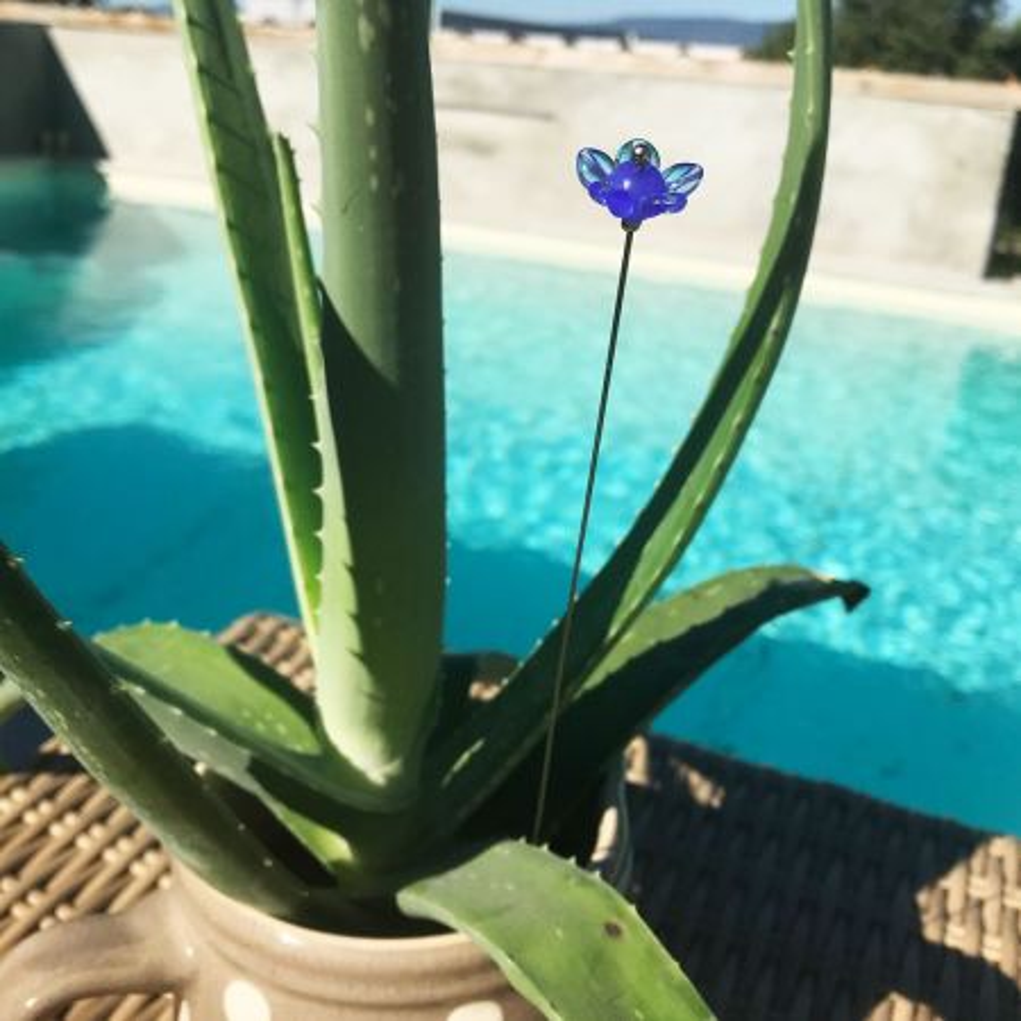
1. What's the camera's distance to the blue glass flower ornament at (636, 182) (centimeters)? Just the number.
47.4
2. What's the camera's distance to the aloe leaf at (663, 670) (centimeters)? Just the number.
62.1
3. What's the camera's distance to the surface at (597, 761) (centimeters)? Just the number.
60.5
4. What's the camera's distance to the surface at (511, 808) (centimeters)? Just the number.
61.3
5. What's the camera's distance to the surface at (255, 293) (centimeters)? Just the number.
60.8
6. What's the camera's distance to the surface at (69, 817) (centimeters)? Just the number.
78.8
